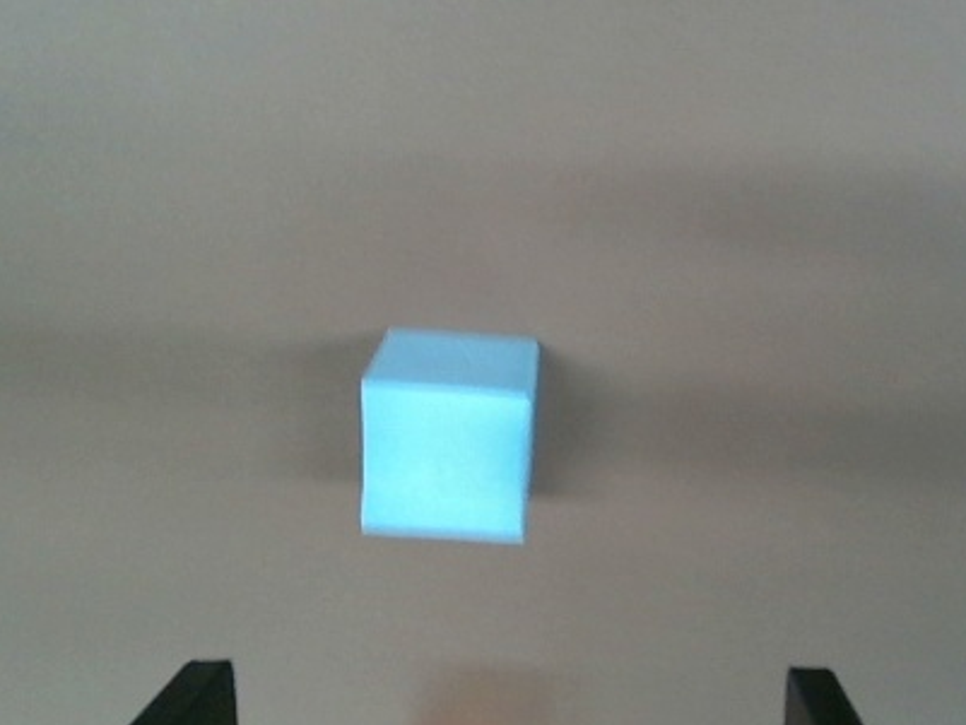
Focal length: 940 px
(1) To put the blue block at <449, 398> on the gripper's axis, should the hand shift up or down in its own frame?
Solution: Shift up.
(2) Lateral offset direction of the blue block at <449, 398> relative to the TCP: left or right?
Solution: Looks like left.
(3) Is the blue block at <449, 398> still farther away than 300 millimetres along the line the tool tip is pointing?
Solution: no
